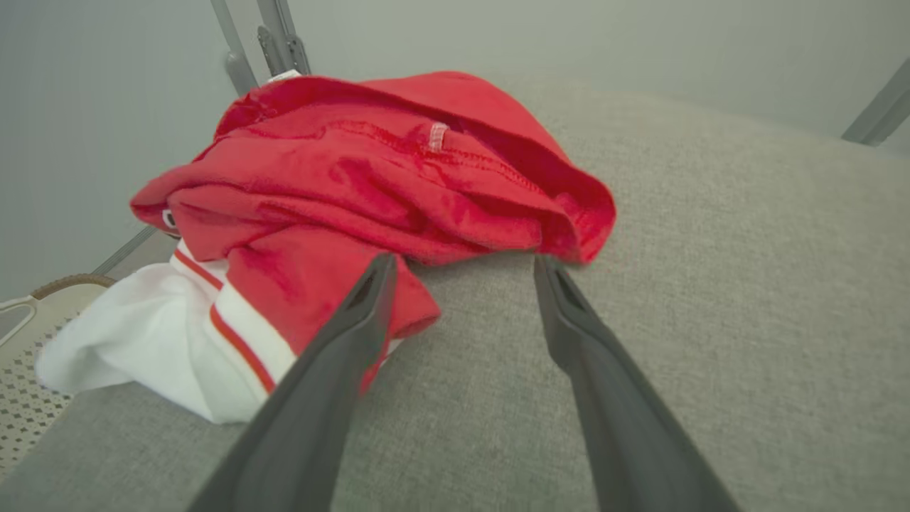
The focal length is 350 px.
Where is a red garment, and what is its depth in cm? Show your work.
Pixel: (406, 166)
Opposite edges: (190, 249), (548, 134)
Size in pixels = sqrt((548 - 190)^2 + (249 - 134)^2) = 376 px
Physical size ≈ 17.2 cm
Depth = focal length * physical size / size in pixels = 350 * 17.2 / 376 = 16.0 cm
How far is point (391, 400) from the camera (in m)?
0.126
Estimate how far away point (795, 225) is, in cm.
17.6
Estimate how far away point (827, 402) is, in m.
0.120
